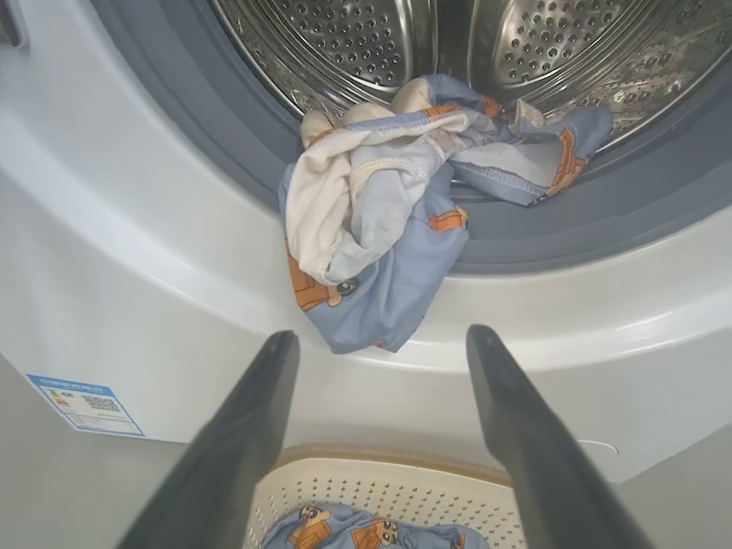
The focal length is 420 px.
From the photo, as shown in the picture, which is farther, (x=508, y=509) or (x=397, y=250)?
(x=508, y=509)

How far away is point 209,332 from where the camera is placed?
0.922 ft

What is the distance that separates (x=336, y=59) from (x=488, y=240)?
0.372 m

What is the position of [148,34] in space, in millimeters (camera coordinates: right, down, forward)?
(-85, -94, 173)

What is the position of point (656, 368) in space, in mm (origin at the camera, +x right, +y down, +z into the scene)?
(203, 66, 278)

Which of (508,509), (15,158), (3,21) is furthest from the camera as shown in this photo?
(508,509)

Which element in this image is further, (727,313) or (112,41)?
(727,313)

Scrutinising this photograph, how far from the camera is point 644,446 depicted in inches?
14.80

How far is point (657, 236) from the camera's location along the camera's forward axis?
223 mm

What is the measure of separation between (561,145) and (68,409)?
0.459m

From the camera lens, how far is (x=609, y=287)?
253 millimetres

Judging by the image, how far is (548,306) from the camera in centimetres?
26.9

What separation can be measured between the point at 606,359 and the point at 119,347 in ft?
1.102

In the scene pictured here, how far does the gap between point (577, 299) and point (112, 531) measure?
453 millimetres

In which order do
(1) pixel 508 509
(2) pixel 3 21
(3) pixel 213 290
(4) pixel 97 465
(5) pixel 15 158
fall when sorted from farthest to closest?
(4) pixel 97 465 > (1) pixel 508 509 > (3) pixel 213 290 > (5) pixel 15 158 > (2) pixel 3 21

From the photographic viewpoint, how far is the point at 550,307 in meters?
0.270

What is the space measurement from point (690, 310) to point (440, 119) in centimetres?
19.7

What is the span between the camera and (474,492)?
13.65 inches

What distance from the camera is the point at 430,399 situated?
1.076 feet

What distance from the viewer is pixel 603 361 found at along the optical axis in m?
0.275

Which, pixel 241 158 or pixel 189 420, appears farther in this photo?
pixel 189 420

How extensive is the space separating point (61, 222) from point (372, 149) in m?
0.162

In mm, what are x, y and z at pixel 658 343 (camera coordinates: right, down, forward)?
(191, 45, 259)
